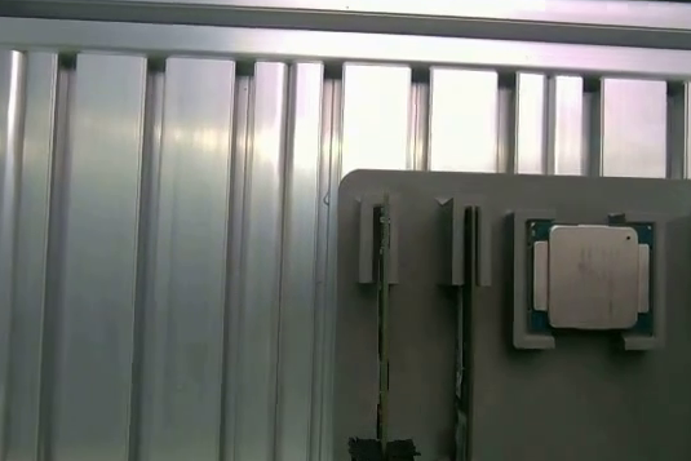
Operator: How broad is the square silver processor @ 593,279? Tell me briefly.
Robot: Looks like 1.6 inches.
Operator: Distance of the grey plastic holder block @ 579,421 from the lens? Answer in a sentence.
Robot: I'd say 8.6 inches.
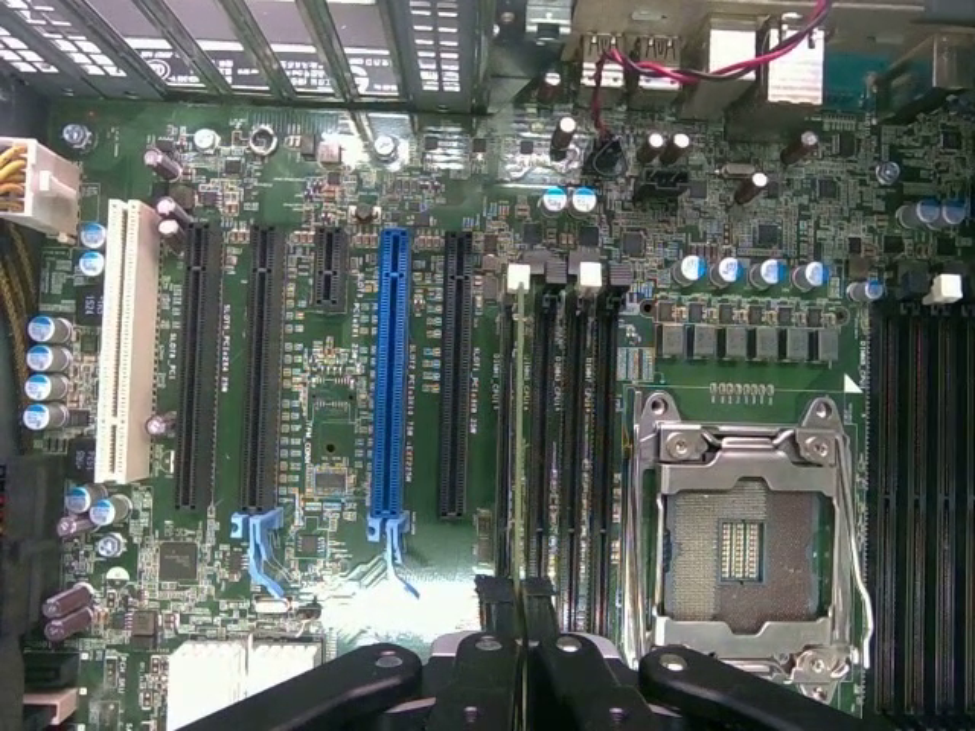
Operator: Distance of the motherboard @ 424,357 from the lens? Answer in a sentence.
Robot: I'd say 7.7 inches.
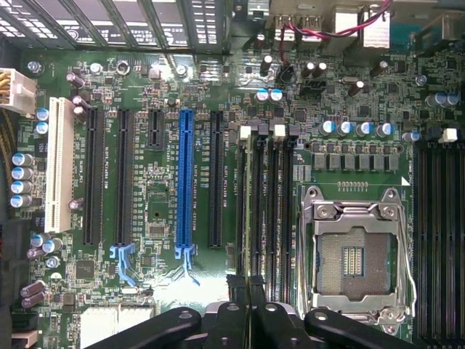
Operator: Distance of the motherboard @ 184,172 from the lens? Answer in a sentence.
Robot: I'd say 7.5 inches.
